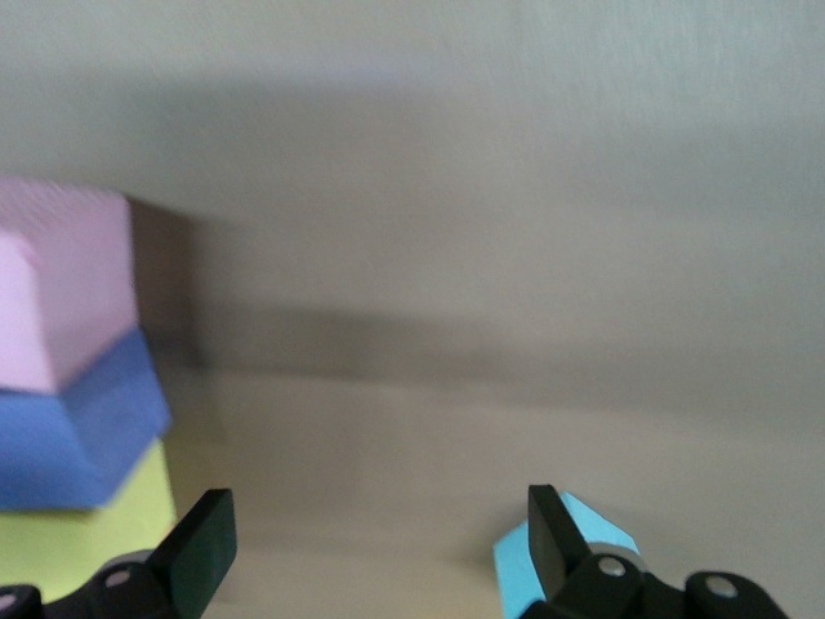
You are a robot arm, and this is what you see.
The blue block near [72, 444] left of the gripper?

yes

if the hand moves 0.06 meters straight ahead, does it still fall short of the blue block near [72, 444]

no

